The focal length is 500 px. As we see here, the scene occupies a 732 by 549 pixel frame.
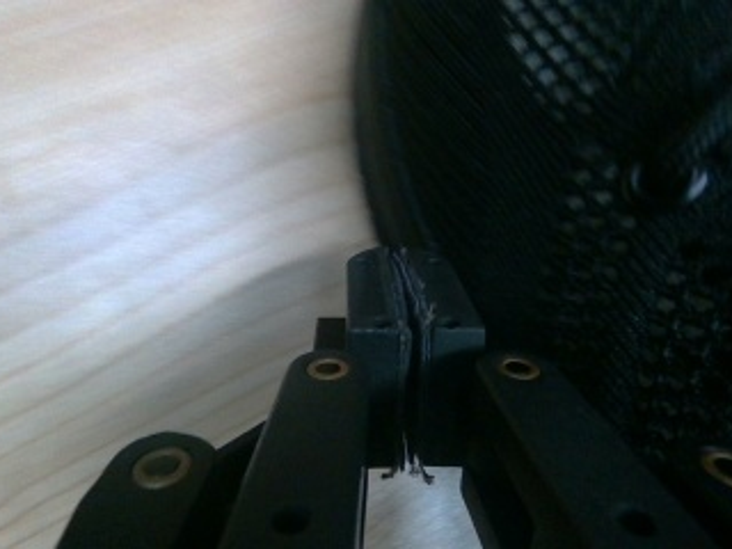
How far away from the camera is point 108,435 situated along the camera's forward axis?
11.2cm

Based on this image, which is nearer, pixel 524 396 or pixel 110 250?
pixel 524 396

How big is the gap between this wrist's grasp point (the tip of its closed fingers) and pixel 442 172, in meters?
0.03

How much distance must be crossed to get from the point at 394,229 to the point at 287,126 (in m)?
0.05

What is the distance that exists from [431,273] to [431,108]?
4.5 cm

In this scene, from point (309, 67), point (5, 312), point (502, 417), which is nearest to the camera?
point (502, 417)

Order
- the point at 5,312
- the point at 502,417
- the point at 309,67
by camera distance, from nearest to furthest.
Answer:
the point at 502,417
the point at 5,312
the point at 309,67

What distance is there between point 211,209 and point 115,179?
0.03m

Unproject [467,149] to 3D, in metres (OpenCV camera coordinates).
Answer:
(0.023, -0.029, 0.116)

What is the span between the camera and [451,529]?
0.388ft

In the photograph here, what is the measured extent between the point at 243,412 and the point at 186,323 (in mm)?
26

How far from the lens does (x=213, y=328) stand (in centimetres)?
12.0

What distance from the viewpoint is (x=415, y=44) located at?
0.12m

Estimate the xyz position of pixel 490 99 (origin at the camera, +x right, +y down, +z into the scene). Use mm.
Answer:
(30, -42, 119)

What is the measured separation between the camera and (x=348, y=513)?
50 mm

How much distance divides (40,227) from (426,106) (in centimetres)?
9.9

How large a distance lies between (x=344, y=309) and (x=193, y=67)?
77 millimetres

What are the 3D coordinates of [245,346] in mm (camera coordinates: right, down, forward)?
(-29, 18, 120)

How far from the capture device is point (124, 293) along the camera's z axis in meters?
0.12

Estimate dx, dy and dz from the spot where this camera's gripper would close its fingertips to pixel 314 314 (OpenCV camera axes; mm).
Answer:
(-18, 2, 10)

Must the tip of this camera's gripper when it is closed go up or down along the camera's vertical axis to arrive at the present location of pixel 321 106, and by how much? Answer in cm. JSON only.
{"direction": "up", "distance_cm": 5.4}

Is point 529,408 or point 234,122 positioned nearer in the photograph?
point 529,408

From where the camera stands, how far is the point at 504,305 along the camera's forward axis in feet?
0.36

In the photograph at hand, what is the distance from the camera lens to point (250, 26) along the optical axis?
0.450 ft

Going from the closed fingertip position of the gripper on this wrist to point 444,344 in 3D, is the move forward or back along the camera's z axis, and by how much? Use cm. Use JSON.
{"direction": "back", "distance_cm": 3.3}

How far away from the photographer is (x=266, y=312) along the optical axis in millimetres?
122

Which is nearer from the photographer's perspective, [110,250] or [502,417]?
[502,417]
